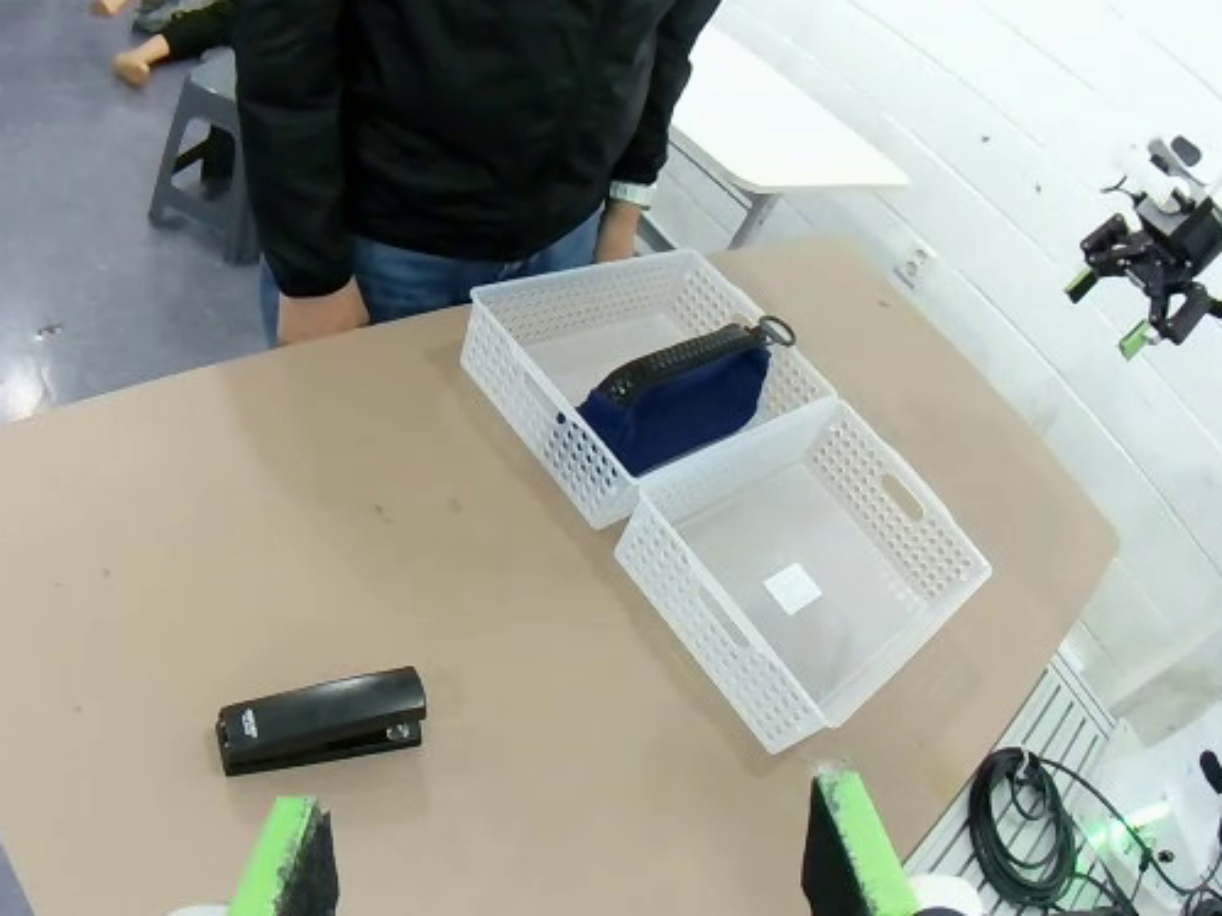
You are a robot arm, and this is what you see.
**Question:** What's the depth of the dark navy pouch at (684, 395) in this frame (centimetres)? Roughly is fine.
**Answer:** 70 cm

**Question:** What's the depth of the black stapler at (322, 716) in this frame (centimetres)? Roughly is fine.
**Answer:** 47 cm

**Question:** The black stapler at (322, 716) length (centimetres)? Roughly is fine.
**Answer:** 12 cm

